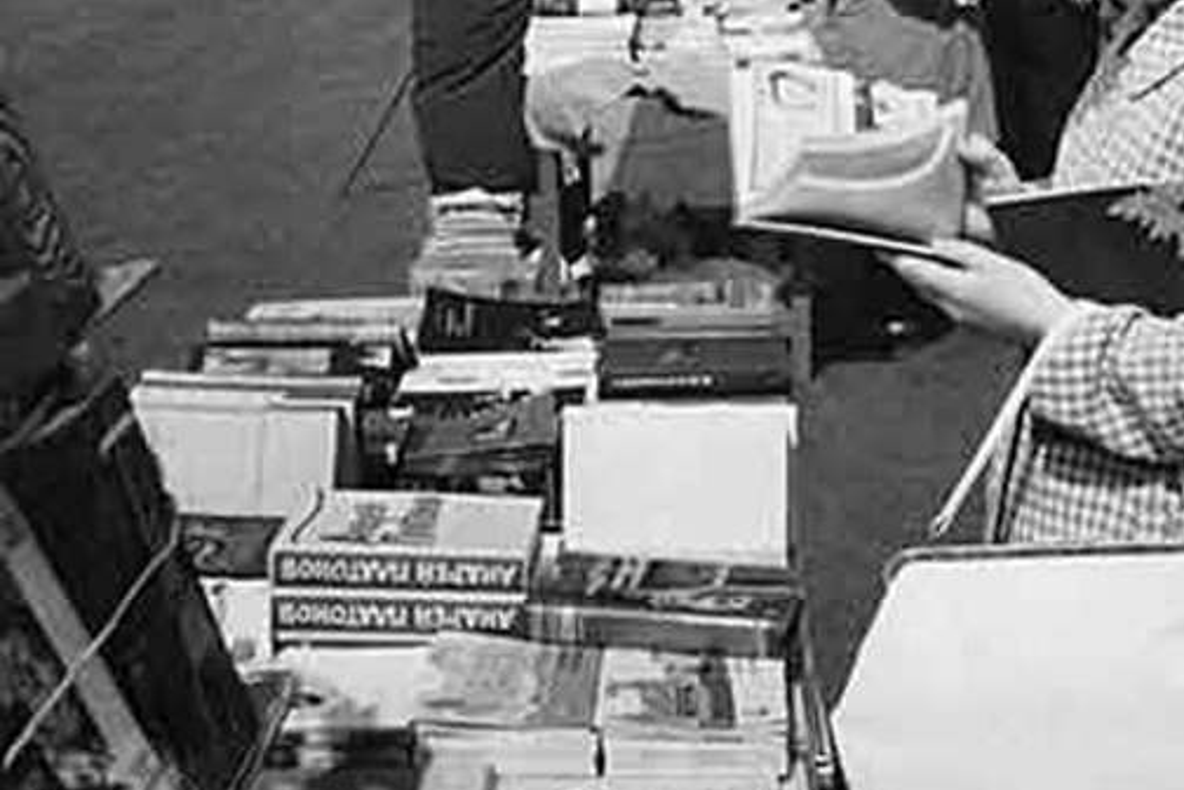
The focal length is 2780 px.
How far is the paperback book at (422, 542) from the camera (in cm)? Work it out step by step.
Edge pixels: (274, 540), (538, 549)
Physical size ≈ 31.4 cm
Apparent size = √((538 - 274)² + (549 - 540)²) = 264 px
Distance = focal length · physical size / apparent size = 2780 · 31.4 / 264 = 330.7 cm
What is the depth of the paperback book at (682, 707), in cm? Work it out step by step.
Edge pixels: (595, 714), (792, 715)
Physical size ≈ 21.7 cm
Apparent size = √((792 - 595)² + (715 - 714)²) = 197 px
Distance = focal length · physical size / apparent size = 2780 · 21.7 / 197 = 306.2 cm
